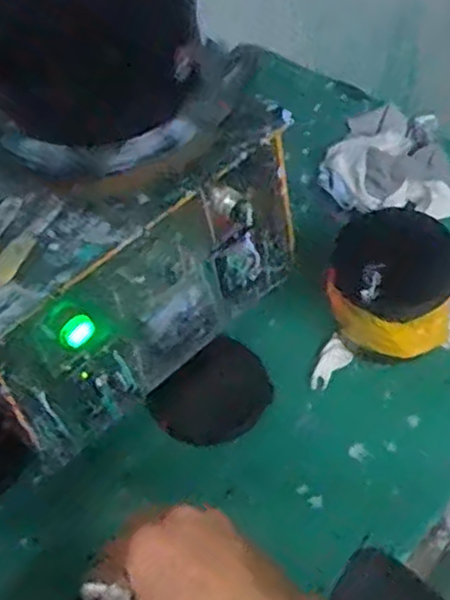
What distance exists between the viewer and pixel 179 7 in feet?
1.675

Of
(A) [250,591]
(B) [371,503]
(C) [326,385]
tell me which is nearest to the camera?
(A) [250,591]

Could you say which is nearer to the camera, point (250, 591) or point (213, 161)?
point (250, 591)

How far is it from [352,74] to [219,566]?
1.188 metres

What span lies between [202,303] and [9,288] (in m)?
0.199

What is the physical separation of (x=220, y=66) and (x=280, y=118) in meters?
0.073

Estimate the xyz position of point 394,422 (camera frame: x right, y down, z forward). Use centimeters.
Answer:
(16.5, 11.9, 67.3)

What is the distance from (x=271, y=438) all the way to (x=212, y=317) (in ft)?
0.442

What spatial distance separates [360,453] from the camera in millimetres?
662

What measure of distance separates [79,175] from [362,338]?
0.984ft

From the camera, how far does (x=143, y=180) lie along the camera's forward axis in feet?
1.864

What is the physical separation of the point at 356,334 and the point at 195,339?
16.2 cm

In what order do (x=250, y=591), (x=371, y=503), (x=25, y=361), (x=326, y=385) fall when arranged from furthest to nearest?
1. (x=326, y=385)
2. (x=371, y=503)
3. (x=25, y=361)
4. (x=250, y=591)

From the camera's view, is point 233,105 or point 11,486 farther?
point 11,486

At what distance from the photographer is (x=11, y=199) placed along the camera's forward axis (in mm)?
577

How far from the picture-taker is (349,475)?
646 millimetres

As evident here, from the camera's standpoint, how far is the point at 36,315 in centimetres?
52.3

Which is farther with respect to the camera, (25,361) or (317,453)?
(317,453)

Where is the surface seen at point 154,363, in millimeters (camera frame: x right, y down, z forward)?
(-67, 61, 677)

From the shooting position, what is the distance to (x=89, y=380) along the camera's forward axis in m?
0.618

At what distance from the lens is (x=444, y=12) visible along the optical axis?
1457 millimetres

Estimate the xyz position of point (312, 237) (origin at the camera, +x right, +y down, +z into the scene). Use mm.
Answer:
(110, -78, 871)

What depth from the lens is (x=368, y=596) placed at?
0.286 m
